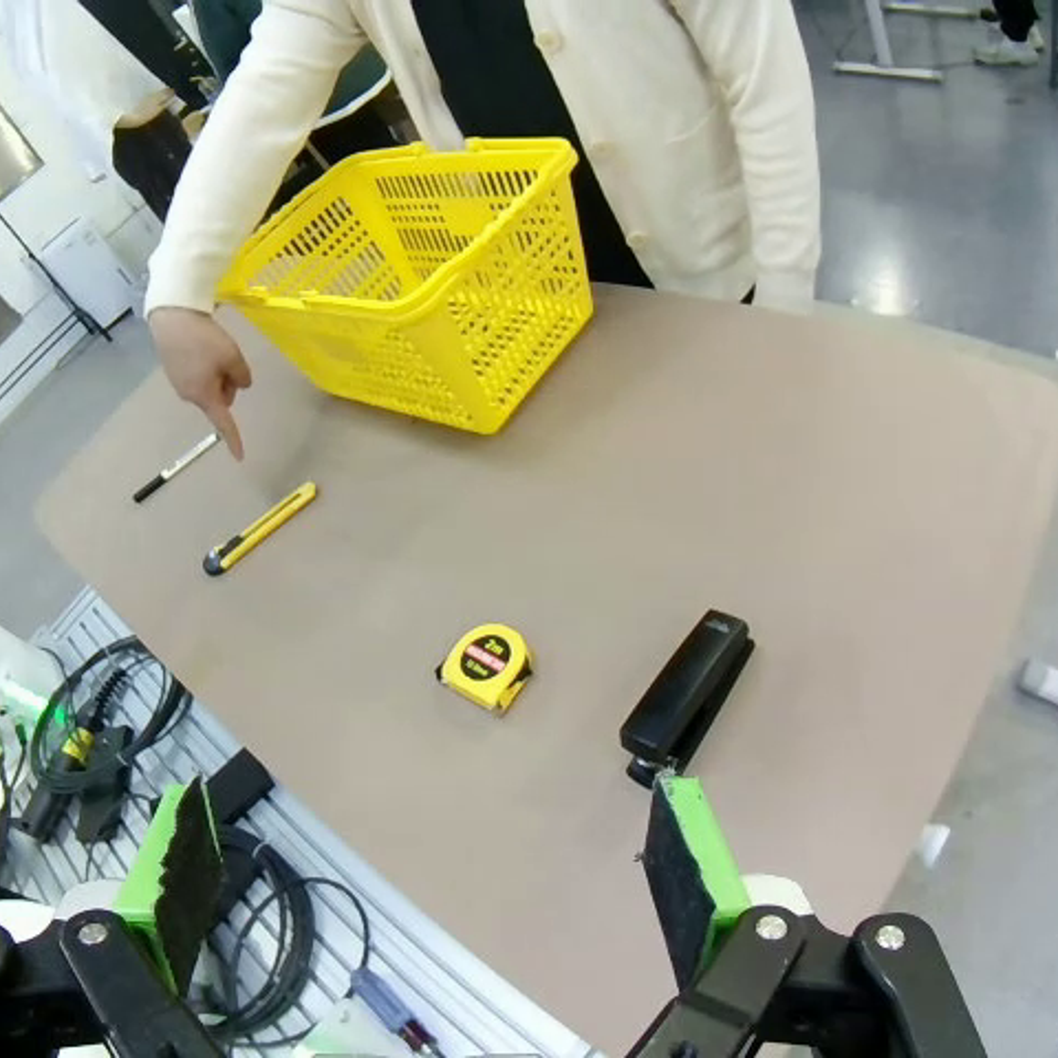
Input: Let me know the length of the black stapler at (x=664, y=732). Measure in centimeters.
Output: 12
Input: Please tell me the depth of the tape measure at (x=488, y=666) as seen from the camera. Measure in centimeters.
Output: 57
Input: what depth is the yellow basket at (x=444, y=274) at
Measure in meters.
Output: 0.59
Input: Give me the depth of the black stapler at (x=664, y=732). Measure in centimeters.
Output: 45
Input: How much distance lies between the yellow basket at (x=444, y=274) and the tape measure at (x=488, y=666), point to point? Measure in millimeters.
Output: 298
